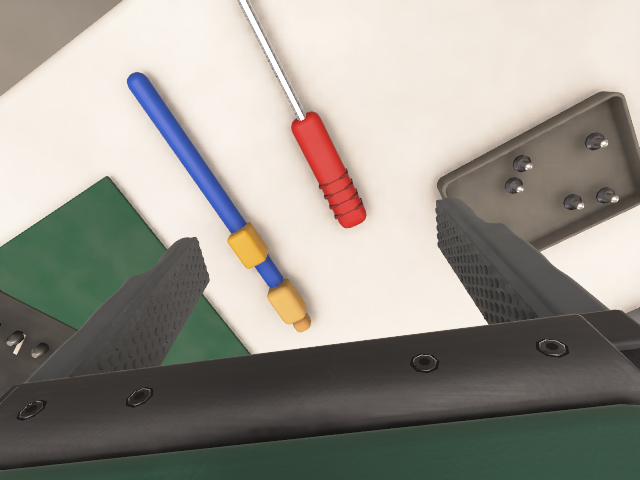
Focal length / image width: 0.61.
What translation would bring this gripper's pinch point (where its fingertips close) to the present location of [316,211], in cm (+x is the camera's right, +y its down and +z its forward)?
(-0.2, -2.7, 17.6)

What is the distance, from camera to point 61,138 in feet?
1.120

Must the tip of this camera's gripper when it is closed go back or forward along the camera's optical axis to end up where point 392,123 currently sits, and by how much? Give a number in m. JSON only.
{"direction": "forward", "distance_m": 0.146}

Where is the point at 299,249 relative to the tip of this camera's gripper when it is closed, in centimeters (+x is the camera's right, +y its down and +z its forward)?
(-1.8, 0.8, 19.1)

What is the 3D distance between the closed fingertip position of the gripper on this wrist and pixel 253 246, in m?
0.173

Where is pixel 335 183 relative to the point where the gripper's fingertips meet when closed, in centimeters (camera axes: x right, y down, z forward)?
(1.4, -4.8, 14.6)

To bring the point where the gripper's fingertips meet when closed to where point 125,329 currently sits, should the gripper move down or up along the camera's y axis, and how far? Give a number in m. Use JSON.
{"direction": "down", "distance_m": 0.026}

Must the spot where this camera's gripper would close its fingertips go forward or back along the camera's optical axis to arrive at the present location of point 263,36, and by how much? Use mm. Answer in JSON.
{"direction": "forward", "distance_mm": 107}

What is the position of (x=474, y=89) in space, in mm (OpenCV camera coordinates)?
(125, -122, 320)

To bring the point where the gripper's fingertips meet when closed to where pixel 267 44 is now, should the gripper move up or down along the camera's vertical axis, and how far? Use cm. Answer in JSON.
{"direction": "up", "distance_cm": 14.7}

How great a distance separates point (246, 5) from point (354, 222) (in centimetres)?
18.5

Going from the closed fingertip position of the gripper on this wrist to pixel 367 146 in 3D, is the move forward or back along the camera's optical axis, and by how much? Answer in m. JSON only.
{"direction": "forward", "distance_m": 0.153}

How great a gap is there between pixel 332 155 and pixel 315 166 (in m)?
0.017

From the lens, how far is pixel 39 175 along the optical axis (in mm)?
354

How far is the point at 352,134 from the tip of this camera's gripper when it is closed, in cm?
17.7

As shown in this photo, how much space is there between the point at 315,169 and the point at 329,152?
1.8cm

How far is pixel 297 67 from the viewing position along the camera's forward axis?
0.317 meters

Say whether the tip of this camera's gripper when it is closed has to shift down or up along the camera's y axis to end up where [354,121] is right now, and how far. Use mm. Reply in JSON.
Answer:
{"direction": "up", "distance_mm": 100}

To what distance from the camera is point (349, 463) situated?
5.1cm

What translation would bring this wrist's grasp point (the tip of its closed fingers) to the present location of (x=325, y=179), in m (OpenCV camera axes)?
(0.006, -0.052, 0.145)
